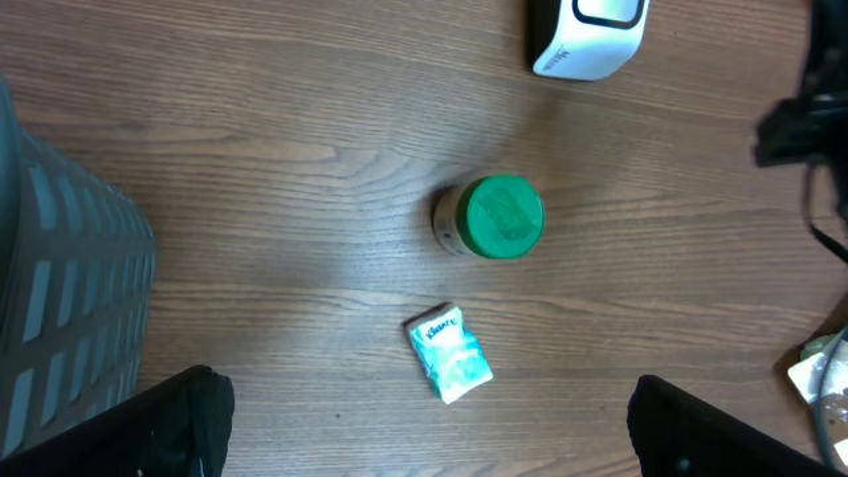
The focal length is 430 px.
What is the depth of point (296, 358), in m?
0.366
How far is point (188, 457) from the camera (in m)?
0.084
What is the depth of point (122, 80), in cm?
33.2
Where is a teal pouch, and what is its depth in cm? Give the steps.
Position in the image: (445, 345)
Edge pixels: (428, 312), (469, 390)
Span in the image = sqrt((469 - 428)^2 + (390 - 312)^2) = 88 px
Real span ≈ 7.7 cm
Distance = focal length * real span / span in the image = 430 * 7.7 / 88 = 37.6 cm
